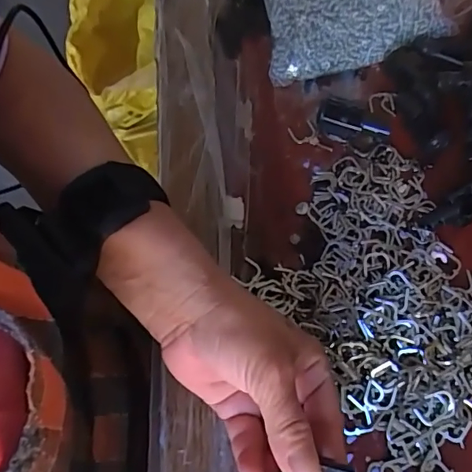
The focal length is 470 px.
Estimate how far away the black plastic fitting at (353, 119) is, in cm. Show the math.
Edge pixels: (317, 113), (390, 134)
Physical size ≈ 5.6 cm
Size in the image = √((390 - 317)² + (134 - 113)²) = 76 px
Depth = focal length × physical size / size in the image = 470 × 5.6 / 76 = 34.6 cm
